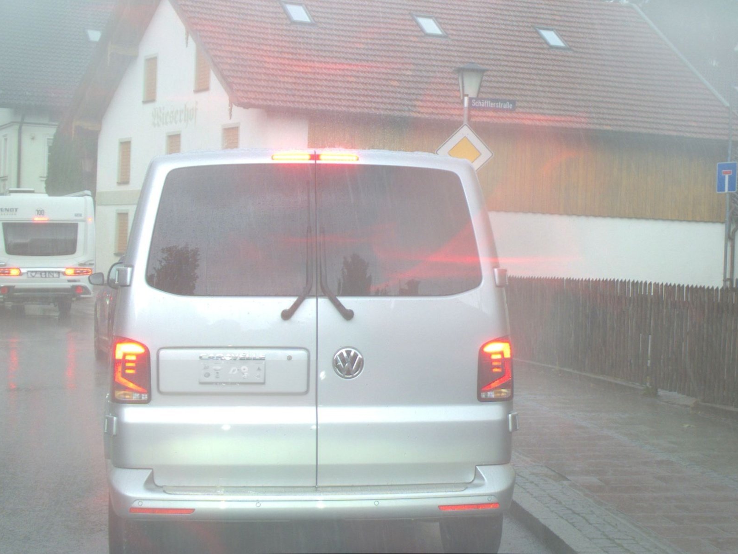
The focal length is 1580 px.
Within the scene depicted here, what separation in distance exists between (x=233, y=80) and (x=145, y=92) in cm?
630

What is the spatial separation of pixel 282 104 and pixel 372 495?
102 ft

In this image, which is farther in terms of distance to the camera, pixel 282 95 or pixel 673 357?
pixel 282 95

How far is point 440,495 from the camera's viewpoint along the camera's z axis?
669 cm

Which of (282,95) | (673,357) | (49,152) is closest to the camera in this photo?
(673,357)

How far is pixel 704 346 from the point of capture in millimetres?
14014

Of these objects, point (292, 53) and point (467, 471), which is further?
point (292, 53)

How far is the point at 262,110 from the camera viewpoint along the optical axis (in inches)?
1536

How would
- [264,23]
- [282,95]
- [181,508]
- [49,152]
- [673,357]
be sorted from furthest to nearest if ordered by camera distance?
[49,152] > [264,23] > [282,95] > [673,357] > [181,508]

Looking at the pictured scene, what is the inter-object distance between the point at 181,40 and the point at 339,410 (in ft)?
126

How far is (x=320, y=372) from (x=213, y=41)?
33.5 m

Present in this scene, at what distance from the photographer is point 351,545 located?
6.64m

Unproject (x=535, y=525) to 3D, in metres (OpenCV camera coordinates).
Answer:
(0.70, 1.04, 6.66)

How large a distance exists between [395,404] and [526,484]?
65cm

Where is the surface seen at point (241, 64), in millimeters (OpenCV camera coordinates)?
(-3113, -5153, 38637)

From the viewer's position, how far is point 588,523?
664 centimetres

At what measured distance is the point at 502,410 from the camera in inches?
266

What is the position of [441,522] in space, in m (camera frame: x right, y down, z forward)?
(0.31, 1.02, 6.63)

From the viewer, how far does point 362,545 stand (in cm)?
663

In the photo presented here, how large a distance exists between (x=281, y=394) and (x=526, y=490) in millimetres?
1112

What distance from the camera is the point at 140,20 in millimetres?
44922

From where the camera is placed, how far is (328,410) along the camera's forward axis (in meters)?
6.69
